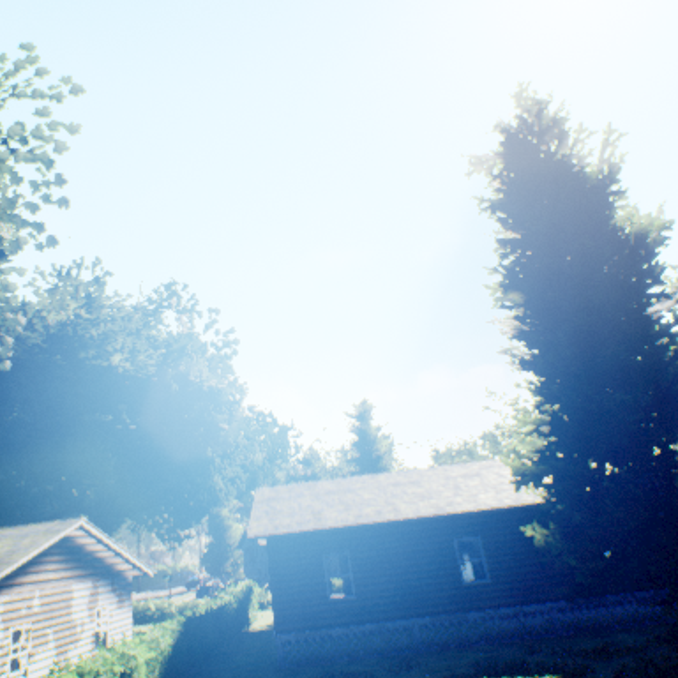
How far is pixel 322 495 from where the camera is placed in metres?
25.3

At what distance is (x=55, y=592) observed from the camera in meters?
19.2

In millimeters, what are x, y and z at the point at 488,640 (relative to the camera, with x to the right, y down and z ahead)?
(5384, 11143, 22441)

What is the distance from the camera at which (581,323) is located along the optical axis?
1960cm

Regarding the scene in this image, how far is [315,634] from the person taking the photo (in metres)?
21.2

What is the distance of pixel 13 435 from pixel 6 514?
5943mm

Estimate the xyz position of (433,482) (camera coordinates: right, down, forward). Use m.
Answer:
(3.96, 6.22, 25.68)

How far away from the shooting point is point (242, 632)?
1212 inches

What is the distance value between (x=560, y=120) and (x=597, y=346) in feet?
30.9

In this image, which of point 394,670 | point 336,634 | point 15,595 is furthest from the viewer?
point 336,634

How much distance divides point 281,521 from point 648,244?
54.6ft

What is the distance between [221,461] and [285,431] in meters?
8.78

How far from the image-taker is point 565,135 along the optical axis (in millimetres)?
23840

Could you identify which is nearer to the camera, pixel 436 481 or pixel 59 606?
pixel 59 606

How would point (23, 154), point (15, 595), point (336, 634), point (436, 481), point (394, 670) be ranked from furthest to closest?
point (436, 481) → point (336, 634) → point (394, 670) → point (15, 595) → point (23, 154)

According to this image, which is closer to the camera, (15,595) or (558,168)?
(15,595)

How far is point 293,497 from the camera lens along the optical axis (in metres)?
25.4

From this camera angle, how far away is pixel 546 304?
20.8 m

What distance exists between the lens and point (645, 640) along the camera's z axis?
1995cm

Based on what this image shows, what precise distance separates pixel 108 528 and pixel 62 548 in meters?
19.4

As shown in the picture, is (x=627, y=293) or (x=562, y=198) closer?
(x=627, y=293)

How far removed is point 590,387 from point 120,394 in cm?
2499

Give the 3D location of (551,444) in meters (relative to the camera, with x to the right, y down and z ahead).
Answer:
(6.91, 3.42, 19.85)
